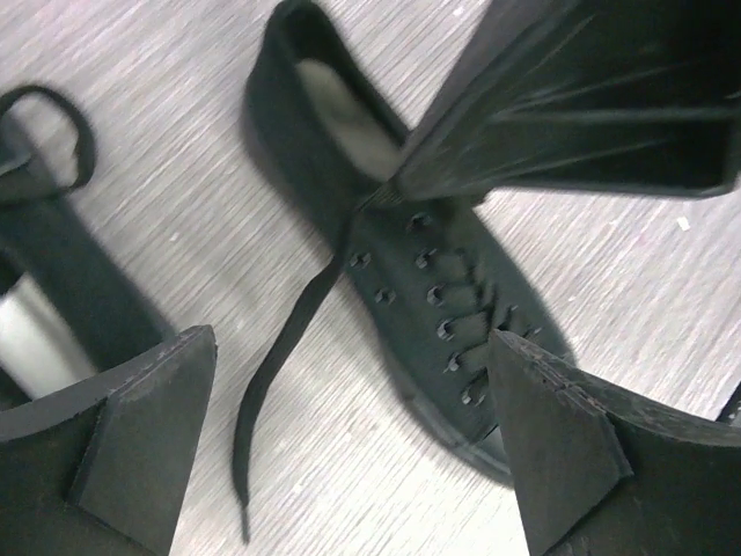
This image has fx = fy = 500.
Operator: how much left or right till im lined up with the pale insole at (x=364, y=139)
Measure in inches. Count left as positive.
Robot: -0.2
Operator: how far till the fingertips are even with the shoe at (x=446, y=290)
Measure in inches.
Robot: 2.1
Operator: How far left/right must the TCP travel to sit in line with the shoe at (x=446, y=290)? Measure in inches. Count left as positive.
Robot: -1.6
